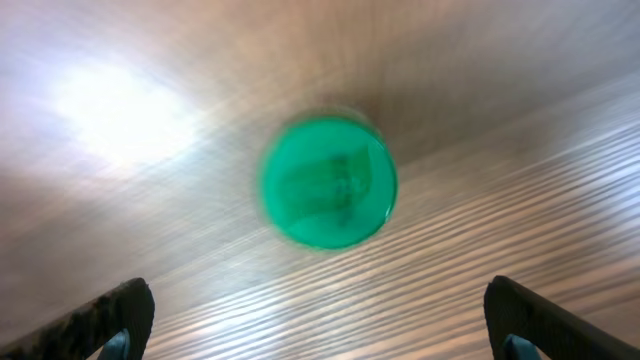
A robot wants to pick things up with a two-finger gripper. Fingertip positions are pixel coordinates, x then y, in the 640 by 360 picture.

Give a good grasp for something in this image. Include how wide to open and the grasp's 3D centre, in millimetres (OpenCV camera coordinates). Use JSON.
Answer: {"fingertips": [[254, 159], [407, 179]], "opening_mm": 87, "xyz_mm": [5, -6, 185]}

